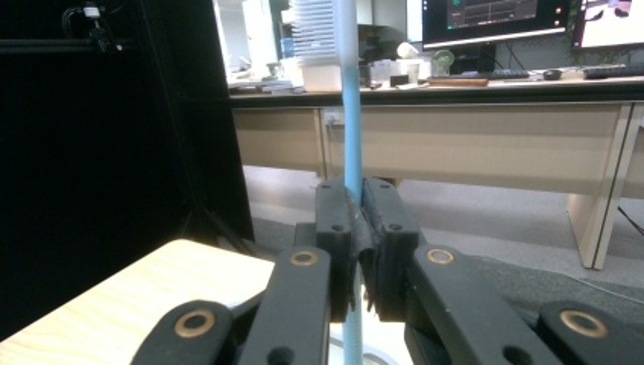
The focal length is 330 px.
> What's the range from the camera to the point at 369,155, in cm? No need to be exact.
165 cm
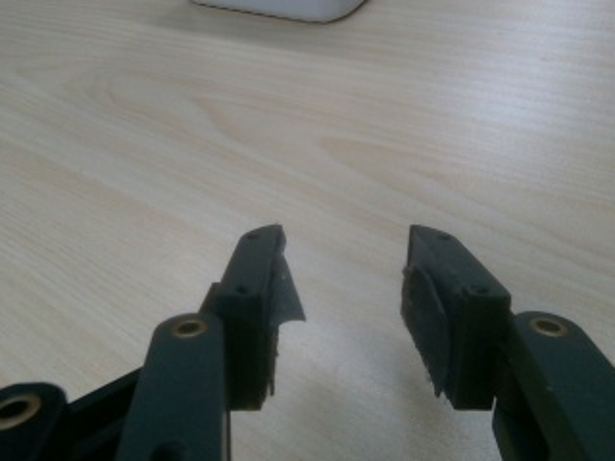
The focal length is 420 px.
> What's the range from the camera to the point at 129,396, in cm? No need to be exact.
6 cm
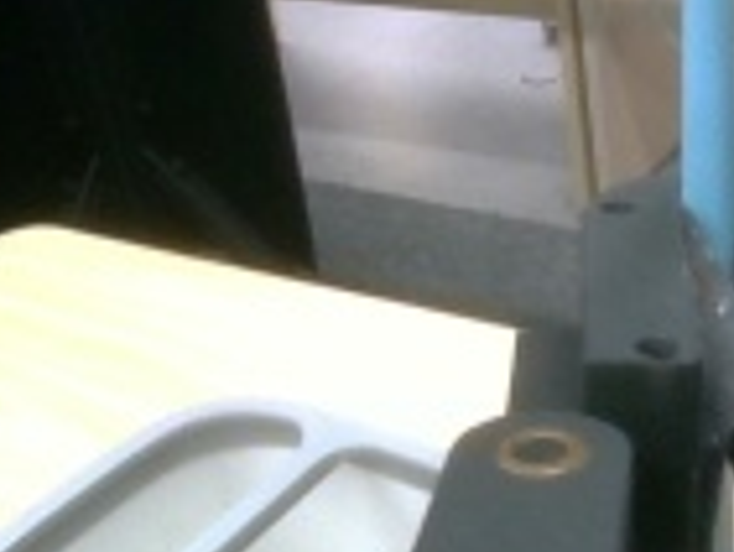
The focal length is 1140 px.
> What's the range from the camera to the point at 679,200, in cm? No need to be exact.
11 cm
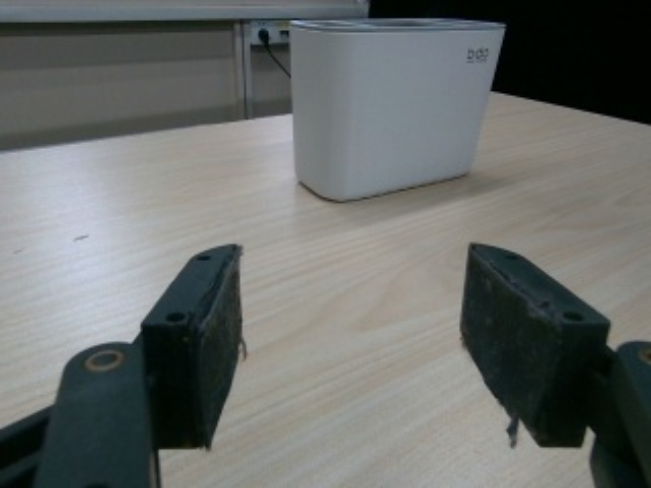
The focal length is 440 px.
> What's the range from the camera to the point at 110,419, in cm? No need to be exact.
5 cm
